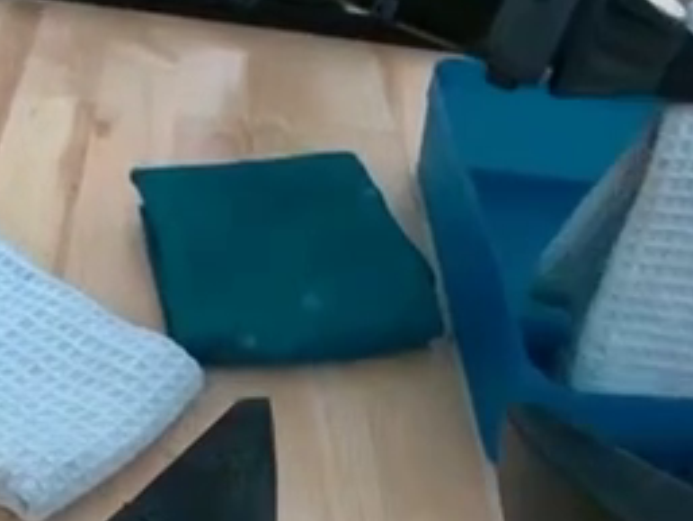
The breadth of the dark teal cloth seen at (x=292, y=271) is about 127 millimeters.
